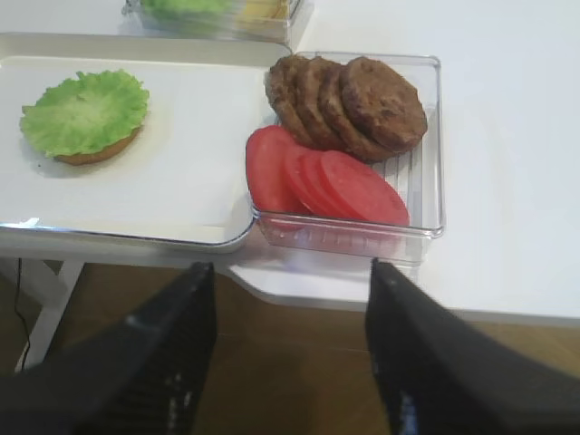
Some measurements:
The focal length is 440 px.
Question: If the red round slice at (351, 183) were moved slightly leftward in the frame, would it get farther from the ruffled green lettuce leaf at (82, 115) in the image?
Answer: no

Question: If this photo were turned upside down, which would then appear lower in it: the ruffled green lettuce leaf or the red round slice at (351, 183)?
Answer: the ruffled green lettuce leaf

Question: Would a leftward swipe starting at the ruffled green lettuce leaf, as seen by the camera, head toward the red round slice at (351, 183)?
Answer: no

